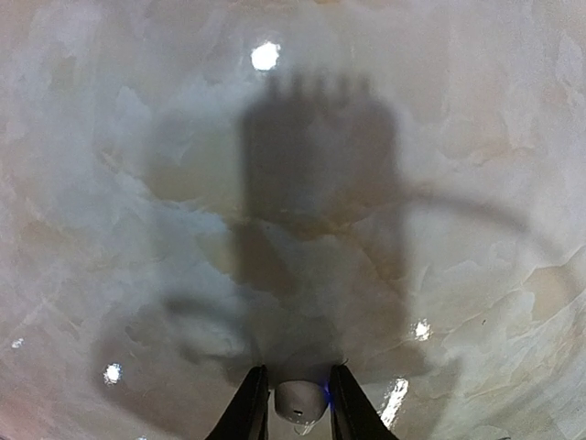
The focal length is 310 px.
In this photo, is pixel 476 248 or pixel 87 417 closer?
pixel 476 248

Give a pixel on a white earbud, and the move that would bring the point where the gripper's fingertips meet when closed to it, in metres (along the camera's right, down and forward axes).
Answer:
(300, 401), offset (0.001, 0.006, -0.005)

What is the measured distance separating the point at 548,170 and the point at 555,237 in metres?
0.025

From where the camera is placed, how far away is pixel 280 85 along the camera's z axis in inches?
2.57

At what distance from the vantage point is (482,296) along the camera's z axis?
8.5cm

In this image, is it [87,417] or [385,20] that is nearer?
[385,20]

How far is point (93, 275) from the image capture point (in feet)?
0.266

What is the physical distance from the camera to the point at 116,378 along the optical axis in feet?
0.316

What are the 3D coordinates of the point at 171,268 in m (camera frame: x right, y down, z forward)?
(-0.033, 0.013, 0.080)

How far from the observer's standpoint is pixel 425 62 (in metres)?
0.063

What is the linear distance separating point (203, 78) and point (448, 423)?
0.160 meters

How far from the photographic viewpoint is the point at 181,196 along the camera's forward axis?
0.074 metres

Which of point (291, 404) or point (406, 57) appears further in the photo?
point (291, 404)

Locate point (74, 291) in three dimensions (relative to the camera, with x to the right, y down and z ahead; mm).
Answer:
(-72, 24, 83)

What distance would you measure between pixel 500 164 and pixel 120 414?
0.171 m

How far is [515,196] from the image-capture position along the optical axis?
0.243ft

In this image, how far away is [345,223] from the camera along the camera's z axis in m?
0.076

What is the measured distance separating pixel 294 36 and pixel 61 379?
157mm
